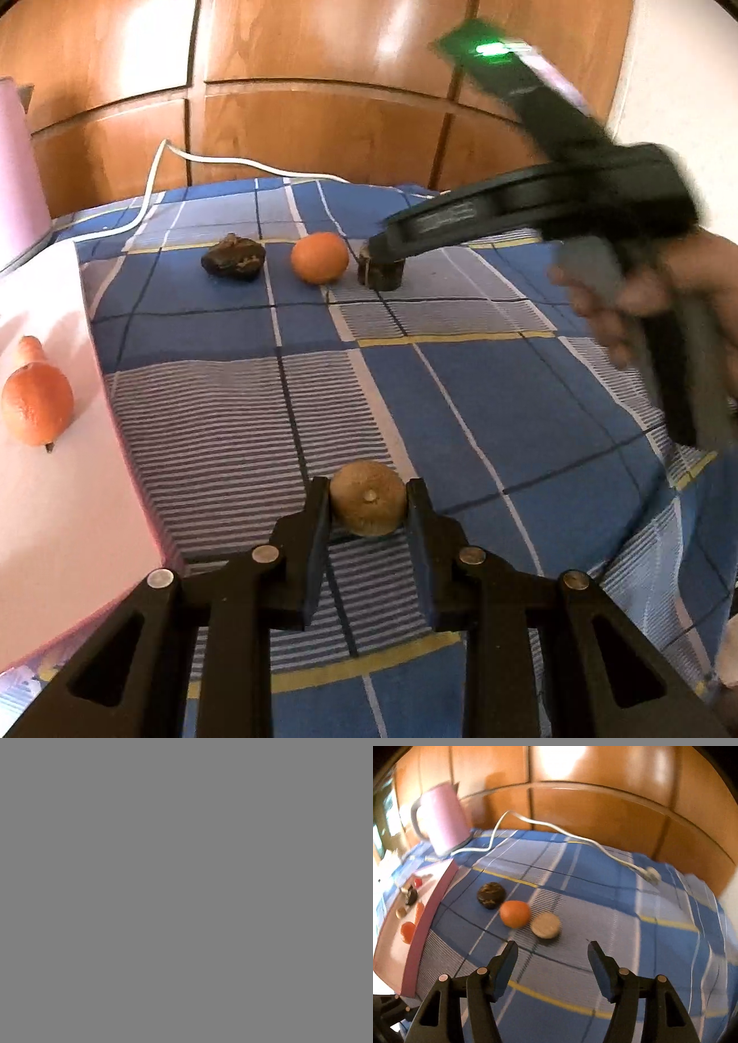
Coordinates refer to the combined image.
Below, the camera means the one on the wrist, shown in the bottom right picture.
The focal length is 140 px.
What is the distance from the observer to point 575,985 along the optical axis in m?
0.137

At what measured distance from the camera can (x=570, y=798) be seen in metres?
0.286

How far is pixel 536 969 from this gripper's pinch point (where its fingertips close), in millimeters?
47

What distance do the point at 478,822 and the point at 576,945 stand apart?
1.837ft

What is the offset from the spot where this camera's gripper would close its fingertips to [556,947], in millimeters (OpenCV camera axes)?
(4, 15, 40)

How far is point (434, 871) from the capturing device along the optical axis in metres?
0.256

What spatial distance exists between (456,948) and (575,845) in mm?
306

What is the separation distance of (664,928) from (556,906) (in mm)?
182

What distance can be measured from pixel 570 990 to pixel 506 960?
91mm

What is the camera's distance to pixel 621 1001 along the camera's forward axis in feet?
0.171

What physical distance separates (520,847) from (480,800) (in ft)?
0.978

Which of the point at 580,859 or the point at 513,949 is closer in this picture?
the point at 513,949

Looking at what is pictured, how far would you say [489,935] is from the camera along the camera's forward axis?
17.5cm

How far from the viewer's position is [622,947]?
165 mm

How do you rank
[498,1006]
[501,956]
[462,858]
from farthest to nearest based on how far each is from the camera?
[462,858], [498,1006], [501,956]

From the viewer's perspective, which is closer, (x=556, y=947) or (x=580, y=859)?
(x=556, y=947)

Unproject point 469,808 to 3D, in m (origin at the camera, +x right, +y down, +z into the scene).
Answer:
(-0.332, -0.388, 0.384)

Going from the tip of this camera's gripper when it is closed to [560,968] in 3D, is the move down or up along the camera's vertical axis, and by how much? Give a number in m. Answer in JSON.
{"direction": "down", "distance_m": 0.036}

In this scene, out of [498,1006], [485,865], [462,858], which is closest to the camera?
[498,1006]

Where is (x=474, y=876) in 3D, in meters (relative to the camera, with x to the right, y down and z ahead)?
(-0.159, -0.059, 0.251)

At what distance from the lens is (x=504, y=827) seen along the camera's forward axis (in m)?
0.416

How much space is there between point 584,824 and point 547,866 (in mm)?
183

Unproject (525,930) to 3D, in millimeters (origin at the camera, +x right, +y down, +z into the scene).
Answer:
(-37, 33, 184)

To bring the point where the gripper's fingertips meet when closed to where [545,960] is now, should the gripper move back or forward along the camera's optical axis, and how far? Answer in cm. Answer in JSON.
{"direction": "forward", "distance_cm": 2.9}

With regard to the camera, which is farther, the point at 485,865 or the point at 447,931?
the point at 485,865

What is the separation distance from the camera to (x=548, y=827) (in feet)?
1.211

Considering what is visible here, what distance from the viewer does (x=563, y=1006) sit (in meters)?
0.122
